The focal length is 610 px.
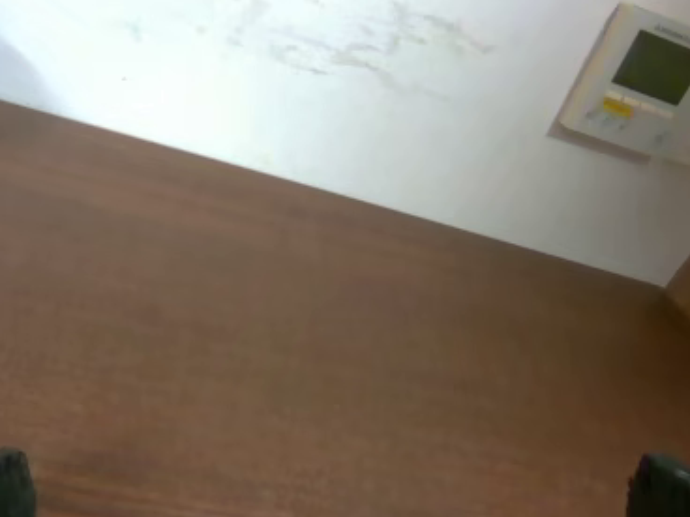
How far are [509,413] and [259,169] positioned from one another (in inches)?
13.65

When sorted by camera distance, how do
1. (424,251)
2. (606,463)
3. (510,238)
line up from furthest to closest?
(510,238)
(424,251)
(606,463)

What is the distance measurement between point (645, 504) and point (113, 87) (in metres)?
0.578

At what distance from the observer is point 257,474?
30.6 cm

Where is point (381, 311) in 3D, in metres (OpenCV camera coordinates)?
(0.029, 0.042, 0.483)

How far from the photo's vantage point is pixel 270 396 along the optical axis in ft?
1.173

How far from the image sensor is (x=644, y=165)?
673mm

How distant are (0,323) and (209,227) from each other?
0.195m

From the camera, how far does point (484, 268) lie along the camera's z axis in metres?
0.620

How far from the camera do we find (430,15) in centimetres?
56.4

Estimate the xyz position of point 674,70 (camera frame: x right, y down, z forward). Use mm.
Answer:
(331, -190, 618)

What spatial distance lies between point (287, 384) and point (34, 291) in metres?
0.163

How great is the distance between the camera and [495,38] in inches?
22.91

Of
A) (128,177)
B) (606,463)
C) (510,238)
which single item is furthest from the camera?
(510,238)

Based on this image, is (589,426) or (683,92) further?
(683,92)

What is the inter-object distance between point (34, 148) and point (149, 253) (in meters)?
0.166

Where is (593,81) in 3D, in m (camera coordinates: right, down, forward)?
(0.248, -0.177, 0.613)

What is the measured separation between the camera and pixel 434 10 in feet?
1.843

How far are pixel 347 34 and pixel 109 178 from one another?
25.2 centimetres

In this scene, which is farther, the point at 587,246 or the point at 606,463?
the point at 587,246

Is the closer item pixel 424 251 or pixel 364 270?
pixel 364 270

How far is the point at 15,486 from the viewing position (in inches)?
3.51

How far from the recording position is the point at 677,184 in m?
0.691
